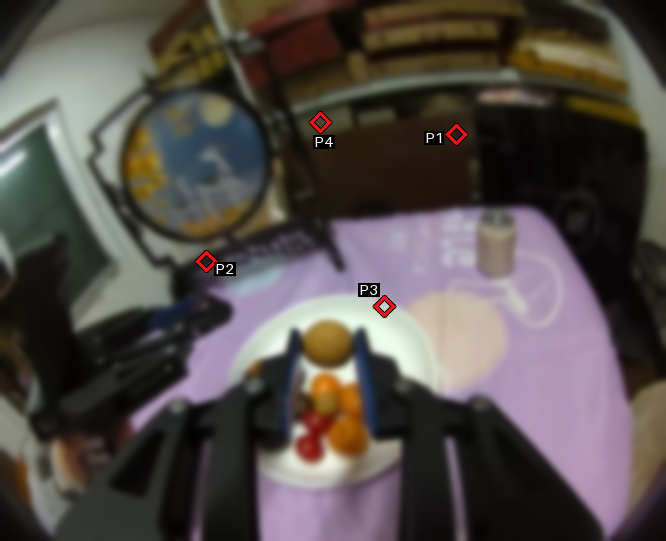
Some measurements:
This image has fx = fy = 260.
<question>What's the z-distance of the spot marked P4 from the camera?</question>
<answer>~1010 millimeters</answer>
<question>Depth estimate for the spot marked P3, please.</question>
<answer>~328 millimeters</answer>
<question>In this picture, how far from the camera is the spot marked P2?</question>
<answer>~506 millimeters</answer>
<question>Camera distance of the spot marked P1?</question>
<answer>~807 millimeters</answer>
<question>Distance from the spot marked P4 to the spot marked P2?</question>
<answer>~850 millimeters</answer>
